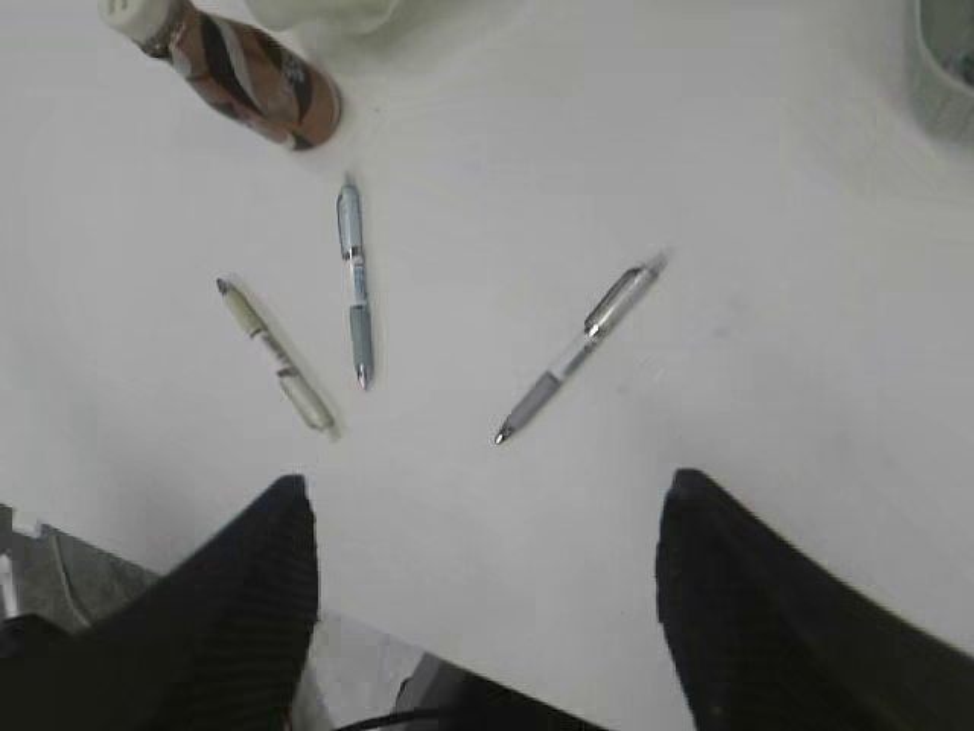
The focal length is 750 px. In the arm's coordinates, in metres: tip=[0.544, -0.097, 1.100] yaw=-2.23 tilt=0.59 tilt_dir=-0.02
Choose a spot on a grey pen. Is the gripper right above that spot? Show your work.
Grey pen: at (636, 280)
Where the gripper would land: (681, 398)
Gap right in the image ≈ -0.024 m
Gap up in the image ≈ 0.067 m
Image right, in the arm's axes = (cos(yaw), sin(yaw)) = (cos(-2.23), sin(-2.23)) = (-0.612, -0.790)
Image up, in the arm's axes = (-sin(yaw), cos(yaw)) = (0.790, -0.612)
Move = gap right × image right + gap up × image up = -0.024 × (-0.612, -0.790) + 0.067 × (0.790, -0.612) = (0.068, -0.022) m
New position = tip + move = (0.544, -0.097) + (0.068, -0.022) = (0.612, -0.119) m
Distance to move = √(0.068² + (-0.022)²) = 0.071 m
Lined up (within 0.02 m)? 0.071 ≥ 0.02, so no
